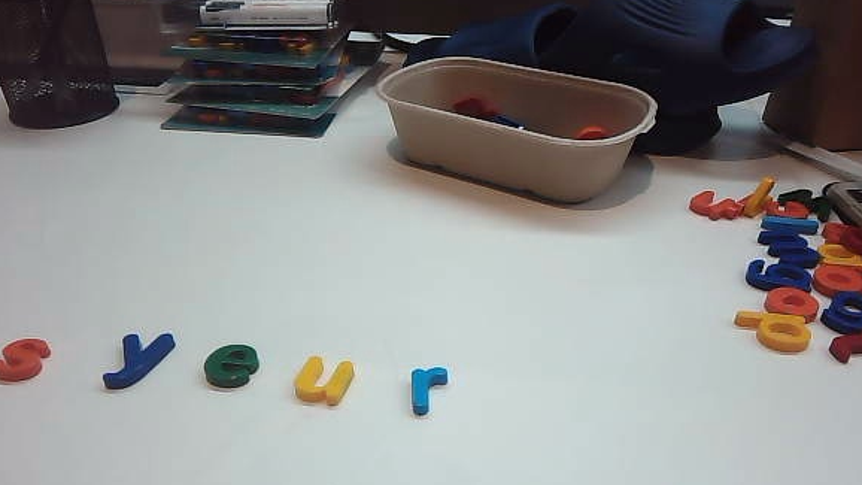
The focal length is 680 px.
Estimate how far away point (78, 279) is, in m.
0.37
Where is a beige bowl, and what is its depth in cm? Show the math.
Position in the image: (512, 133)
Edges: (387, 107), (630, 150)
Apparent span = sqrt((630 - 387)**2 + (150 - 107)**2) = 247 px
Real span ~ 16.4 cm
Depth = focal length * real span / apparent span = 680 * 16.4 / 247 = 45.1 cm
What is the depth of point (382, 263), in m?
0.38
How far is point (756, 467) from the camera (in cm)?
26.8
